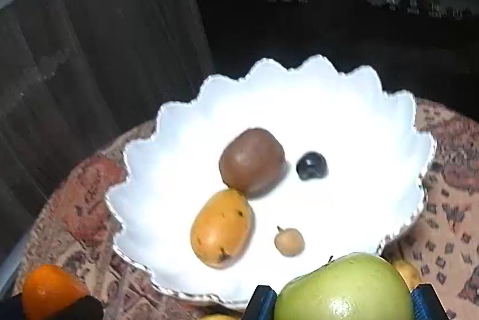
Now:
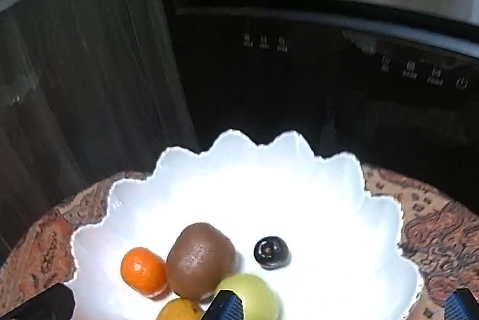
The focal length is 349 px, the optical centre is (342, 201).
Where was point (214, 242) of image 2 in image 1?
[258, 137]
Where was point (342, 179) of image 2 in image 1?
[363, 86]
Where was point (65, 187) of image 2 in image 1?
[102, 140]
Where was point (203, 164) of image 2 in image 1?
[241, 89]
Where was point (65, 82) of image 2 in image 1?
[102, 43]
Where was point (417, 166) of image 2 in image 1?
[426, 94]
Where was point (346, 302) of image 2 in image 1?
[373, 183]
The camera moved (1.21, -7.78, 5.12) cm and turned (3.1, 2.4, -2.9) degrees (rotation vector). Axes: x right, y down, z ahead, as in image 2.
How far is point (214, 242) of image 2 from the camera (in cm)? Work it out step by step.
In image 1: (258, 137)
Lens distortion: too large to triangulate
Depth ≈ 25.5 cm
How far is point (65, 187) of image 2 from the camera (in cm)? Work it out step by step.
In image 1: (102, 140)
Lens distortion: too large to triangulate
Depth ≈ 42.4 cm
